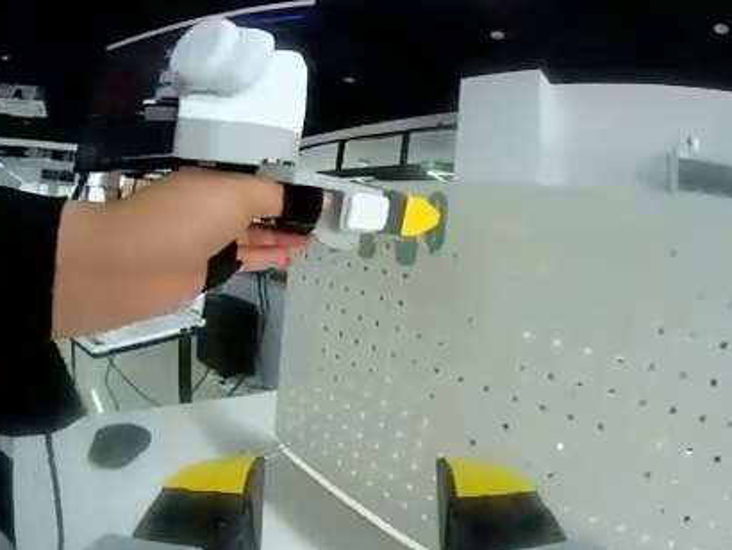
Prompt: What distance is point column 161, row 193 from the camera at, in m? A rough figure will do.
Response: roughly 0.16 m

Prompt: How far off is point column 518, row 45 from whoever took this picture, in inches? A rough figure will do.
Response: roughly 88 in

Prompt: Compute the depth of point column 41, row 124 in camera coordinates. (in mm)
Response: roughly 3779 mm

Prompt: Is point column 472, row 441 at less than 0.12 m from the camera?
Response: nope

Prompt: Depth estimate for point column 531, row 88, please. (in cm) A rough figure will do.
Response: roughly 239 cm

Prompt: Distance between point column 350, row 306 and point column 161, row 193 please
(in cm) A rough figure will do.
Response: roughly 27 cm

